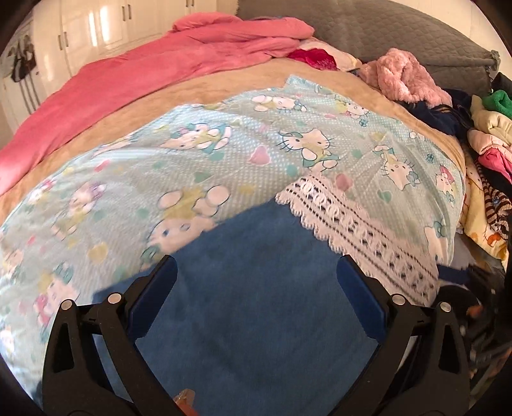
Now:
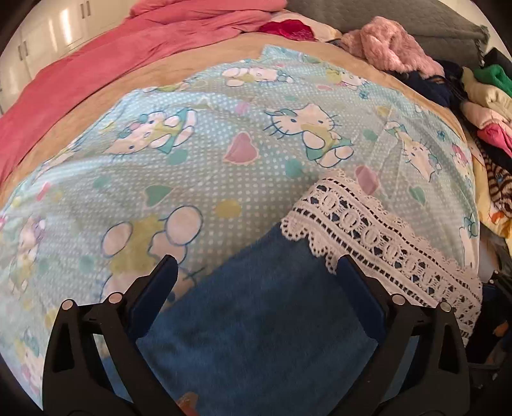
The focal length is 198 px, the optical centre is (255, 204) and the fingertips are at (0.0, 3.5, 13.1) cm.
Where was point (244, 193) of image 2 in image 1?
[258, 182]
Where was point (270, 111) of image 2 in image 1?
[283, 133]
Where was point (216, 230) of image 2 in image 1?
[237, 200]
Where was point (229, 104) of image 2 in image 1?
[255, 125]
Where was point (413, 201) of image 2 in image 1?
[379, 199]
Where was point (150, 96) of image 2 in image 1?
[197, 111]
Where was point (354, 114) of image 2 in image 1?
[349, 138]
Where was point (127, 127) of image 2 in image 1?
[178, 131]
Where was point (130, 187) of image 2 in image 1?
[181, 171]
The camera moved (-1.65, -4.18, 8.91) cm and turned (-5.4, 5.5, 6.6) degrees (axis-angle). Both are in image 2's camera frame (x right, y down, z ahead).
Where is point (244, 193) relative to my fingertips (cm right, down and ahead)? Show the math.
In image 1: (258, 182)
Lens distortion: small
Without the rotation = (258, 182) rotated by (5.4, -5.5, -6.6) degrees = (235, 164)
Parallax in y = 164 - 193 = -29 px
Pixels from centre = 164 - 204 = -40 px
Depth = (focal length * move down - pixels from centre * move ahead) / parallax = (198 * (-4.18) - (-40) * 8.91) / (-29) = (-827.64 - (-356.4)) / (-29) = -471.24 / (-29) = 16.2 cm
Right of the camera = (x - centre x) * depth / focal length = (244 - 255) * 16.2 / 198 = -0.9 cm
Down from the camera = (y - centre y) * depth / focal length = (193 - 204) * 16.2 / 198 = -0.9 cm
From the fingertips = (right, down, depth) - fingertips = (-0.9, -0.9, 16.2) - (0.0, 3.5, 13.1) = (-0.9, -4.4, 3.1) cm
Would closing now pinch that exact spot? no
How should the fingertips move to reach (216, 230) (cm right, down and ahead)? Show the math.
In image 1: (237, 200)
Lens distortion: small
Without the rotation = (237, 200) rotated by (5.4, -5.5, -6.6) degrees = (216, 184)
Parallax in y = 184 - 230 = -46 px
Pixels from centre = 184 - 204 = -20 px
Depth = (focal length * move down - pixels from centre * move ahead) / parallax = (198 * (-4.18) - (-20) * 8.91) / (-46) = (-827.64 - (-178.2)) / (-46) = -649.44 / (-46) = 14.1 cm
Right of the camera = (x - centre x) * depth / focal length = (216 - 255) * 14.1 / 198 = -2.8 cm
Down from the camera = (y - centre y) * depth / focal length = (230 - 204) * 14.1 / 198 = 1.9 cm
From the fingertips = (right, down, depth) - fingertips = (-2.8, 1.9, 14.1) - (0.0, 3.5, 13.1) = (-2.8, -1.6, 1.0) cm
Would closing now pinch that exact spot? maybe
